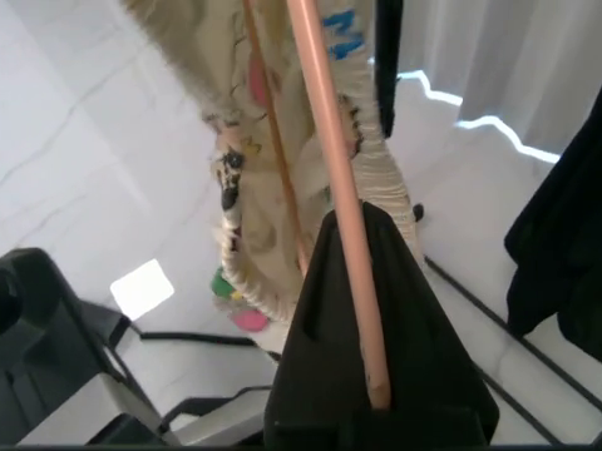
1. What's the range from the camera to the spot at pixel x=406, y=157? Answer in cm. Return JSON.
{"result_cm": 141}
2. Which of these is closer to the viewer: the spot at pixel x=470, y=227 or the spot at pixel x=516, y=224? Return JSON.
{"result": "spot at pixel x=516, y=224"}
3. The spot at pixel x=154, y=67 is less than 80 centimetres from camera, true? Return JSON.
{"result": false}
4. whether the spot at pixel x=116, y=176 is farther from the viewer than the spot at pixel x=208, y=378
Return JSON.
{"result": true}
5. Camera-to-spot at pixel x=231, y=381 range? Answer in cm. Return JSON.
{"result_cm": 105}
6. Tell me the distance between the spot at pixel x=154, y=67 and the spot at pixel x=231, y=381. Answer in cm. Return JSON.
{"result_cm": 145}
